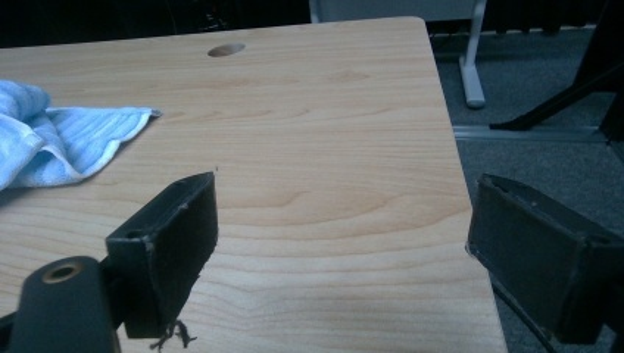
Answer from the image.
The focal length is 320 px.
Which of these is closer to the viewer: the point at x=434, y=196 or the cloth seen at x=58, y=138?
the point at x=434, y=196
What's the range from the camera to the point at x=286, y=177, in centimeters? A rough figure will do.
21 cm
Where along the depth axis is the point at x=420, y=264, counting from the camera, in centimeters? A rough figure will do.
15 cm
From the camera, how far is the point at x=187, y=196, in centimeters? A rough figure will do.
8 cm
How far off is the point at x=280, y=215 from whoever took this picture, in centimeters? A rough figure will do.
18 cm
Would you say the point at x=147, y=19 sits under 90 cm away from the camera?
no
